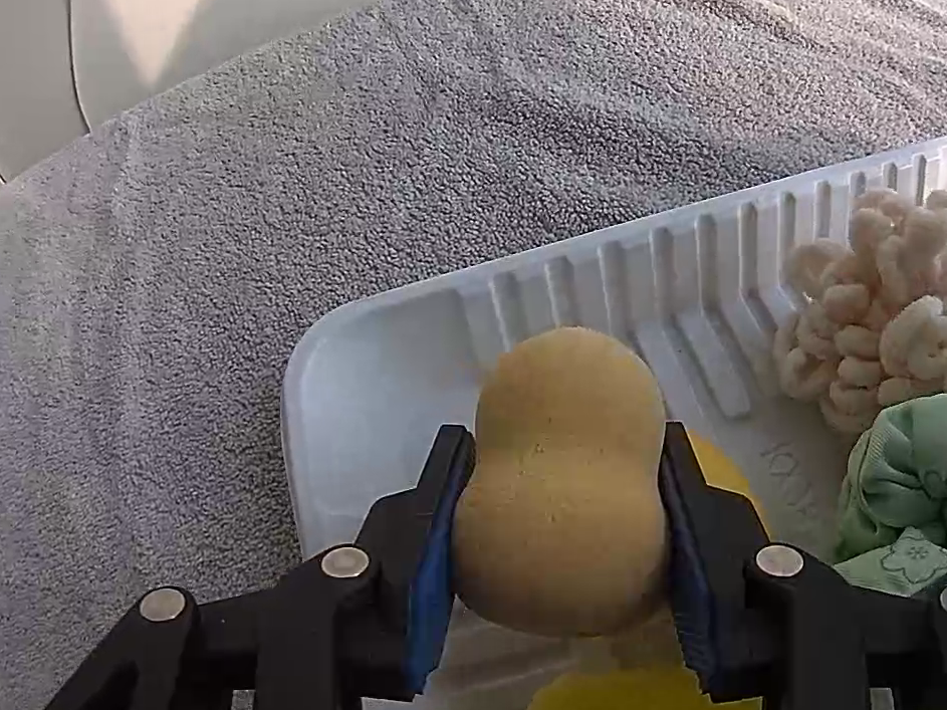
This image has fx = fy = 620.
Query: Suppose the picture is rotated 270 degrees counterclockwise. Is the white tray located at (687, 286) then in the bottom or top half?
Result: bottom
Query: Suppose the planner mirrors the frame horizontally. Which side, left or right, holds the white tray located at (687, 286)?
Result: left
